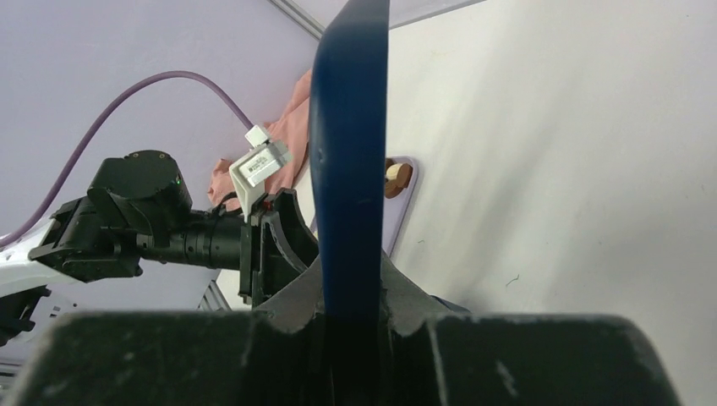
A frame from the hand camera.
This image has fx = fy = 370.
Q1. Give the depth of the point at (101, 111) relative to the camera. I need it in millimetres.
A1. 775 mm

Q2. Looking at this photo, is the point at (457, 36) or the point at (129, 240) farther from where the picture was taken?
A2. the point at (457, 36)

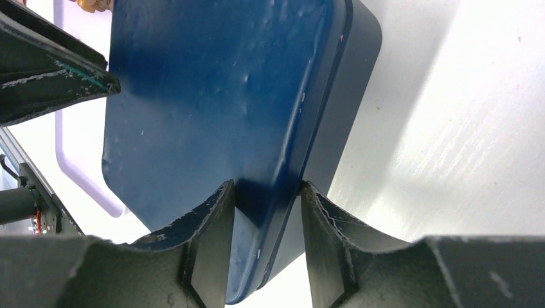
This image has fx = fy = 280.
Q3. Give the depth of the point at (242, 147) relative to the camera. I need it in millimetres.
A3. 142 mm

Q4. Looking at this photo, is the point at (313, 48) or the point at (380, 154) farther from where the picture was taken?
A4. the point at (380, 154)

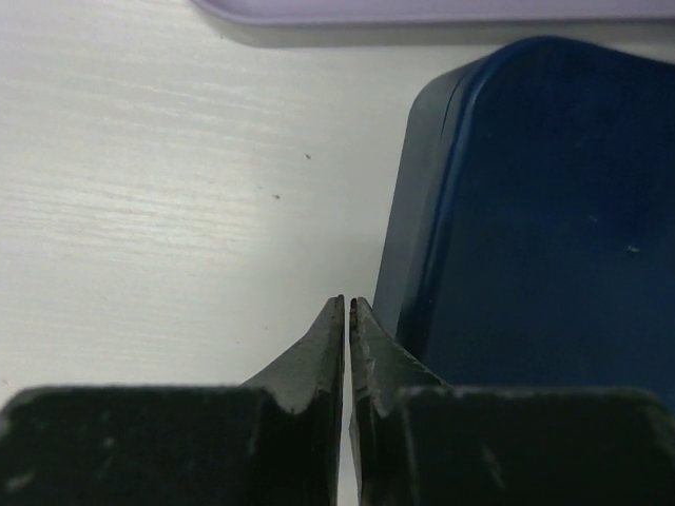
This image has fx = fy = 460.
Q5. Give the depth of the point at (109, 154) relative to the camera. I need it in millimetres.
A5. 177 mm

Q6. Looking at this photo, is the point at (429, 284) or the point at (66, 108) farther from where the picture was taken?
A6. the point at (66, 108)

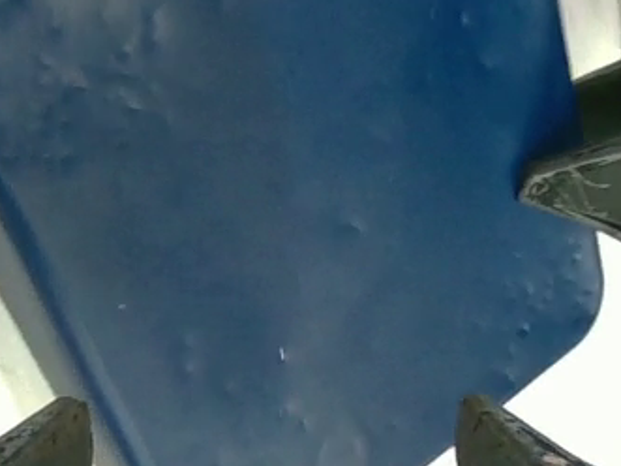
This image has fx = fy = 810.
Q7. Give the depth of the point at (102, 74) relative to the camera. I need it in millimetres.
A7. 185 mm

Q8. Looking at this photo, is the point at (580, 53) or the point at (451, 401) farther from where the picture was taken?
A8. the point at (580, 53)

